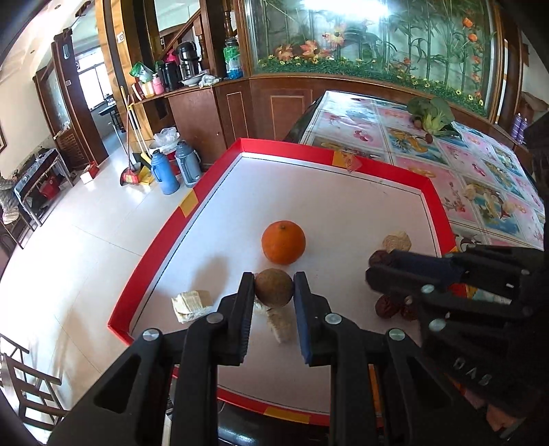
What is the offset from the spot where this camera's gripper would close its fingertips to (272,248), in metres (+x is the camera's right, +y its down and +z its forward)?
(0.000, -0.019, 0.021)

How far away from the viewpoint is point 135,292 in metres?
0.14

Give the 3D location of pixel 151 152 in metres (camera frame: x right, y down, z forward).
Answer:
(-1.016, -0.617, 1.490)

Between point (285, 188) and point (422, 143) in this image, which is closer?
point (285, 188)

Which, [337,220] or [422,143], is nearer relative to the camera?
[337,220]

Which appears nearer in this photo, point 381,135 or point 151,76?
point 381,135

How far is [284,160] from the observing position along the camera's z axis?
265mm

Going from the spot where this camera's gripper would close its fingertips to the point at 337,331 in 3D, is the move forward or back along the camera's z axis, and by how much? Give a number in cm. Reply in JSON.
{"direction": "back", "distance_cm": 6.0}

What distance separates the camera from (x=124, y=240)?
1.25m

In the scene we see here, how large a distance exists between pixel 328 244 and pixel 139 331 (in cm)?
17.8

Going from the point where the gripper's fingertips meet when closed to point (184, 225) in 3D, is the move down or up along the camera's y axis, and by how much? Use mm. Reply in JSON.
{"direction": "up", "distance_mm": 35}

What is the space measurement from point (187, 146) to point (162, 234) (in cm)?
143.8

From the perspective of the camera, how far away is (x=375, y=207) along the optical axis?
0.702ft

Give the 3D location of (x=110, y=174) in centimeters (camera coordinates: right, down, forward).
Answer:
(-202.6, -64.4, 201.1)

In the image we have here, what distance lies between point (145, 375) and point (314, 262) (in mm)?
147

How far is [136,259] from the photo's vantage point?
3.708ft

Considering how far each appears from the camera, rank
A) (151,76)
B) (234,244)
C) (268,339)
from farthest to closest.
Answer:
(151,76), (234,244), (268,339)

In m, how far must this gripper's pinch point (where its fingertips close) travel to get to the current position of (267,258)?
0.04

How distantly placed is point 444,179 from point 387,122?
8.92 inches

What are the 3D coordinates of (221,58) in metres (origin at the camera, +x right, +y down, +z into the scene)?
(-0.346, -1.143, 1.068)

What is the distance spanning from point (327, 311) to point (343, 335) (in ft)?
0.06

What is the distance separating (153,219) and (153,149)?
62.1cm

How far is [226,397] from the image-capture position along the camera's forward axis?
88 mm

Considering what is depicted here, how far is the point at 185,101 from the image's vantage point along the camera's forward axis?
47.23 inches

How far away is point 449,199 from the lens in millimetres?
226

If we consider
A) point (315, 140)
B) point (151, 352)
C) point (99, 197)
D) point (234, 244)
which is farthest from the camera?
point (99, 197)

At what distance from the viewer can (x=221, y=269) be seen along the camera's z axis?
0.550 ft
